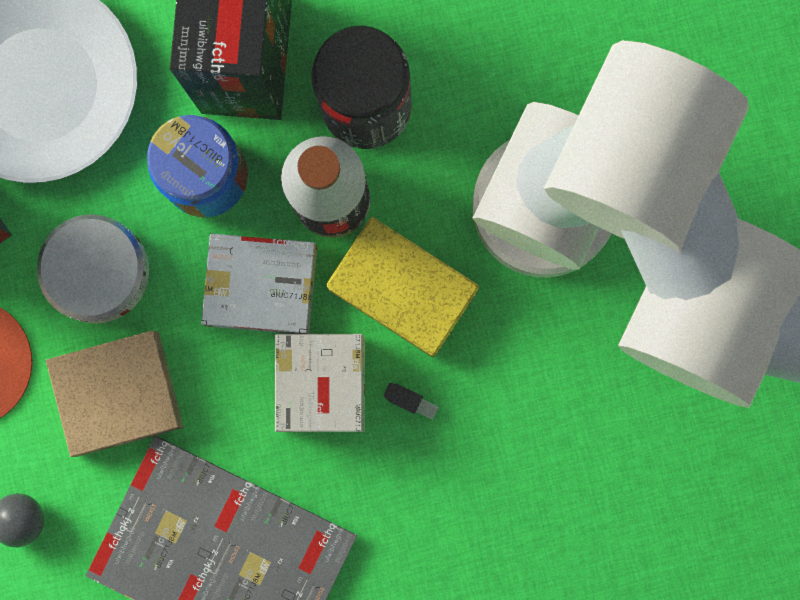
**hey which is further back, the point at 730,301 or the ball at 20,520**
The ball at 20,520

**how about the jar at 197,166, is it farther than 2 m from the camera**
Nope

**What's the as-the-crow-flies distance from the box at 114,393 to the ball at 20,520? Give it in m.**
0.12 m

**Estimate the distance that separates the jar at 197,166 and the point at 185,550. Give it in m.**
0.31 m

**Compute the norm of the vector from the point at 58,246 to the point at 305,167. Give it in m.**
0.25 m

